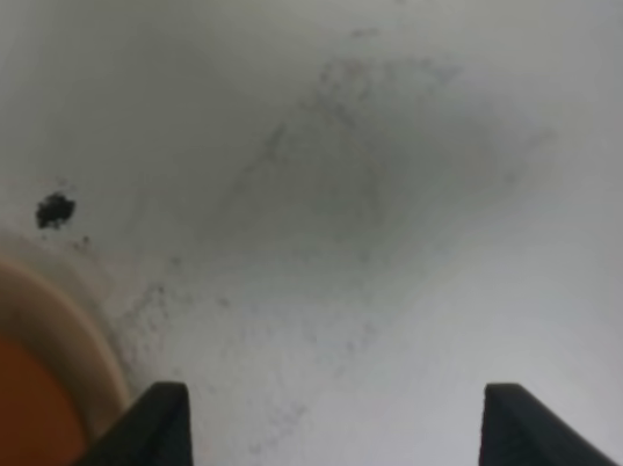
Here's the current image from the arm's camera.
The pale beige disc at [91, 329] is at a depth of 8.4 inches.
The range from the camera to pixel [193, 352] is 8.2 inches.
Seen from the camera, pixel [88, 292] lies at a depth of 8.4 inches.
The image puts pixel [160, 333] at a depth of 8.3 inches.
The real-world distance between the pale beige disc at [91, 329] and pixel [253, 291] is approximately 2.0 inches.
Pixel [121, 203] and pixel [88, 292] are 1.1 inches apart.
